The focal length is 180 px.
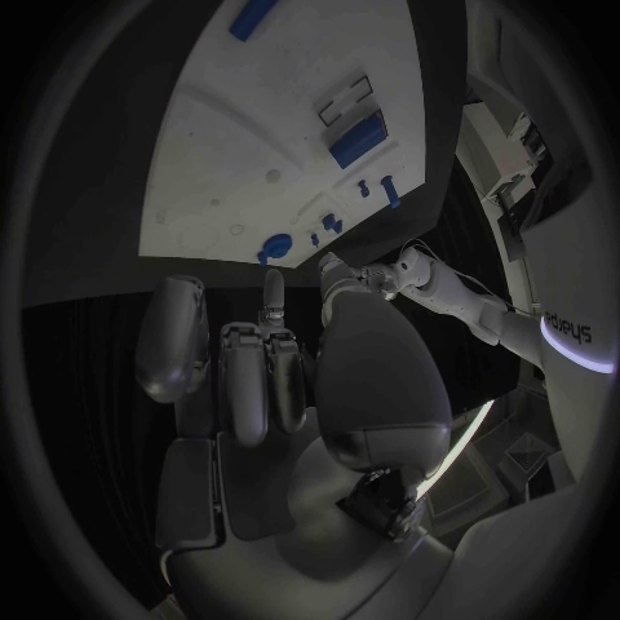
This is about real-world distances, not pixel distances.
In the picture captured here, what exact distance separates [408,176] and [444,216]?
3.842 feet

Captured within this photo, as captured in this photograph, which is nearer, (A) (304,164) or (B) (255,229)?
(A) (304,164)

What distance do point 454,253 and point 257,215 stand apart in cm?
138.7

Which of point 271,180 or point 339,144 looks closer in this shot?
point 339,144

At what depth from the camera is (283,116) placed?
126 mm

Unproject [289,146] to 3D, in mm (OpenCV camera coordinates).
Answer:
(-18, -144, 160)

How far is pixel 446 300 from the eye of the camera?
14.95 inches

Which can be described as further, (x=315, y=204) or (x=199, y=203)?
(x=315, y=204)

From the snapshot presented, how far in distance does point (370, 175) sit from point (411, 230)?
16.44 inches

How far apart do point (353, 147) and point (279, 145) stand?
0.256 feet

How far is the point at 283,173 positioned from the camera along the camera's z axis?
0.582 feet

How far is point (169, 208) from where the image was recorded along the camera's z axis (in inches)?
5.69

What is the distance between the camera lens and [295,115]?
12.8 cm

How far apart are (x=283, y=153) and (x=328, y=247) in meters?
0.304

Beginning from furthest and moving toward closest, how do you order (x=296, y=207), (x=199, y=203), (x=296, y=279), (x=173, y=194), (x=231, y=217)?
(x=296, y=279) → (x=296, y=207) → (x=231, y=217) → (x=199, y=203) → (x=173, y=194)

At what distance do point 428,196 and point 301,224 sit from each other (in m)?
0.338

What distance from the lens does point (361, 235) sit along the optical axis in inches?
17.92

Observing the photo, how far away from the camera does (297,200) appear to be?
0.805 feet

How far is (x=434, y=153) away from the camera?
20.6cm

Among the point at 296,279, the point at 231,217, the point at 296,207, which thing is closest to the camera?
the point at 231,217

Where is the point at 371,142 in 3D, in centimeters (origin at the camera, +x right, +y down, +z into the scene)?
(6.9, -14.1, 14.4)

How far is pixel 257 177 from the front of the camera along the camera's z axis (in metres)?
0.169

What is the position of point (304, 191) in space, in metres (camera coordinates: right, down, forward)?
(-0.003, -0.137, 0.231)
